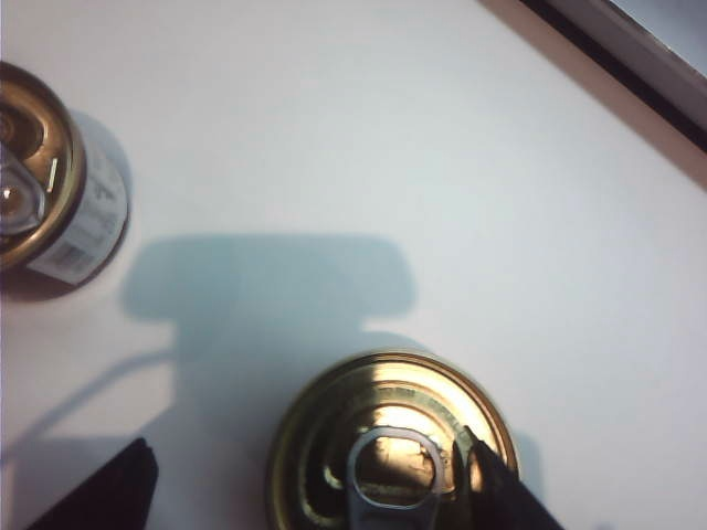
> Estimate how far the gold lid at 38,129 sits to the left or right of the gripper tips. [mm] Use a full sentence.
The horizontal offset in the image from the tool tip to the gold lid at 38,129 is 69 mm left.
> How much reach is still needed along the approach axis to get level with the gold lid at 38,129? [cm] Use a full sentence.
In the pointing direction, the distance still to close between the jaws and the gold lid at 38,129 is 5.5 cm.
